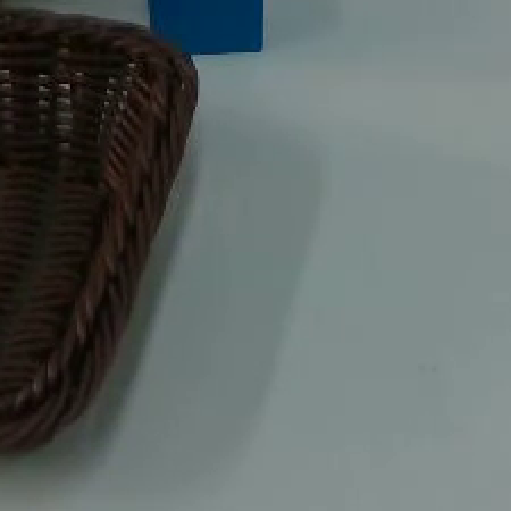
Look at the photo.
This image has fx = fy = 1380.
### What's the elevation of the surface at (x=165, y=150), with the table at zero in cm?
Its height is 5.9 centimetres.

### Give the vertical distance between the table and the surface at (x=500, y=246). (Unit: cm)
It's 0.0 centimetres up.

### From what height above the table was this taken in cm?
The camera is at 38.2 centimetres.

